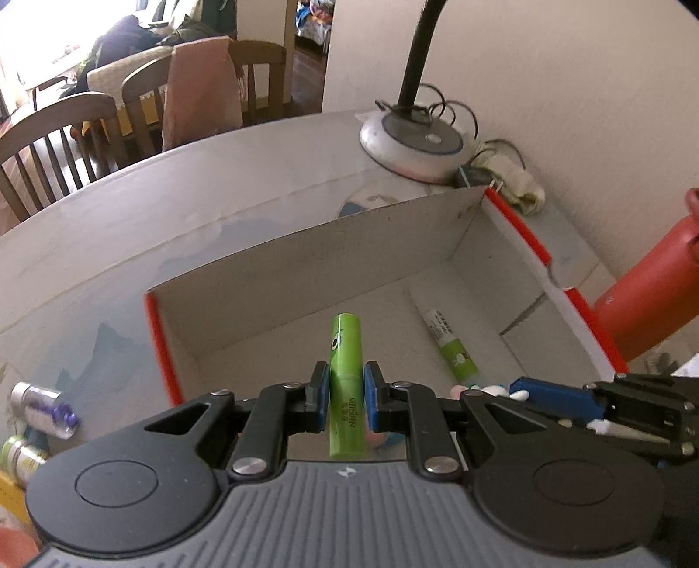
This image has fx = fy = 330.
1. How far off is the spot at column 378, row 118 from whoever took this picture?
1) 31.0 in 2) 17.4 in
2
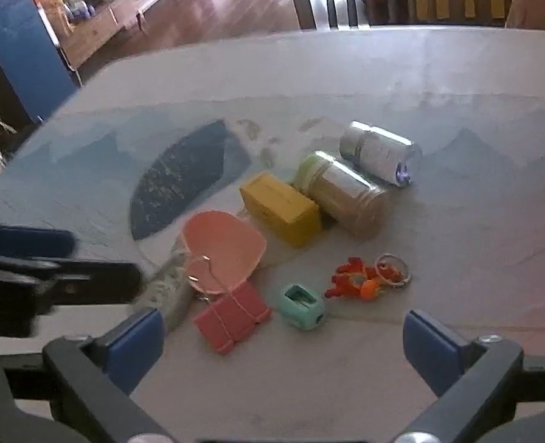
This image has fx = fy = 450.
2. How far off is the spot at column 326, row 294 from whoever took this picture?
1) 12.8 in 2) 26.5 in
1
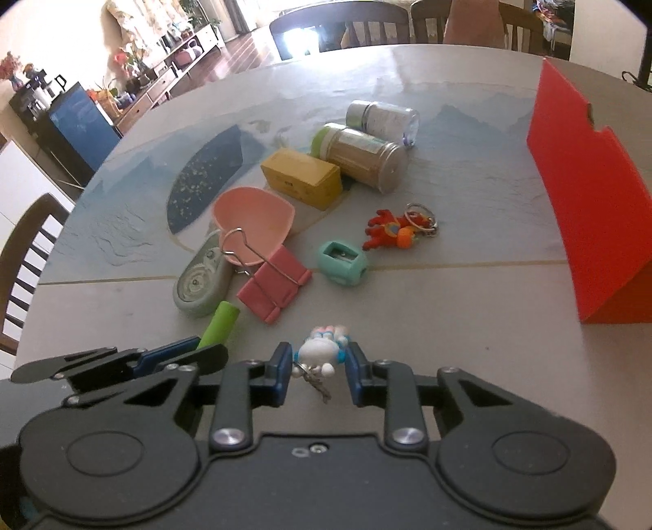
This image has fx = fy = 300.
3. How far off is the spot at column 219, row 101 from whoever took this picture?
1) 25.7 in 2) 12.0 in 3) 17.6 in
3
